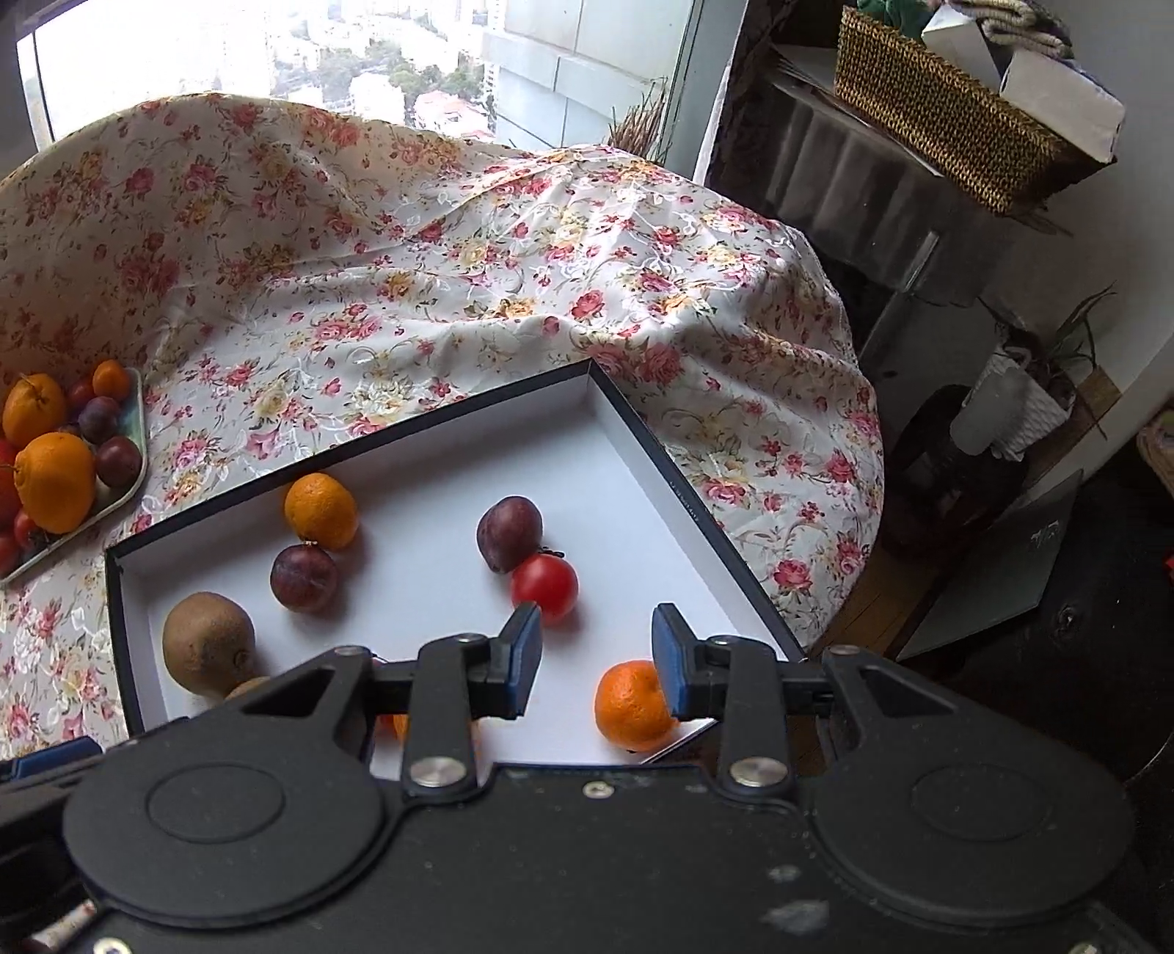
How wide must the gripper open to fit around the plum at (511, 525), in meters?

0.036 meters.

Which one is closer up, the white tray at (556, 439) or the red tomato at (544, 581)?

The red tomato.

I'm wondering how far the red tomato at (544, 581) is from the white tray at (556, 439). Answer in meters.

0.108 meters.

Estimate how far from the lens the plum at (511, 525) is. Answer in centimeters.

26.9 centimeters.

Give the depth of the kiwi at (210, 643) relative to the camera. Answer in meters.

0.198 meters.

